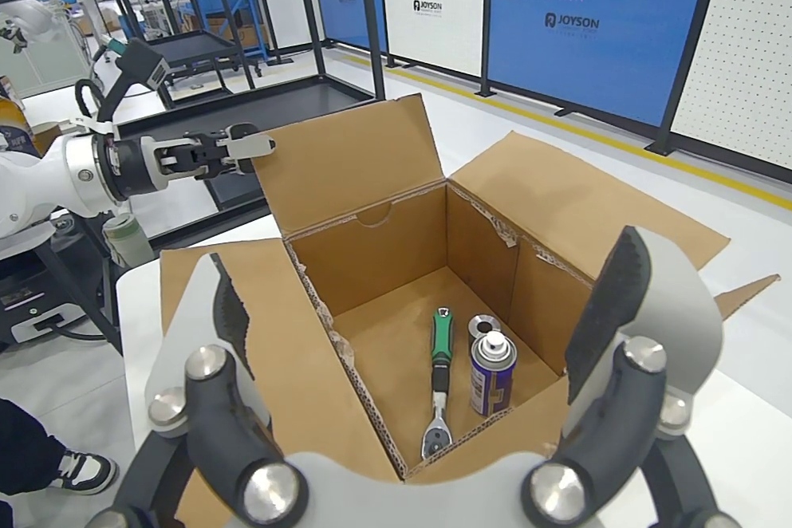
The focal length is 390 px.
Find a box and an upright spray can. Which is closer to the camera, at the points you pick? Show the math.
Box: pixel (356, 167), depth ≈ 47.7 cm
Upright spray can: pixel (490, 372), depth ≈ 35.4 cm
Compare the depths: 35.4 < 47.7
Answer: upright spray can
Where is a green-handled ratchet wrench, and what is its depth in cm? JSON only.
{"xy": [438, 376], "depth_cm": 43.2}
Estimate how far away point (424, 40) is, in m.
3.528
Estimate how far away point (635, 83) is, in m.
2.308
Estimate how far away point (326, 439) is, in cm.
24.9
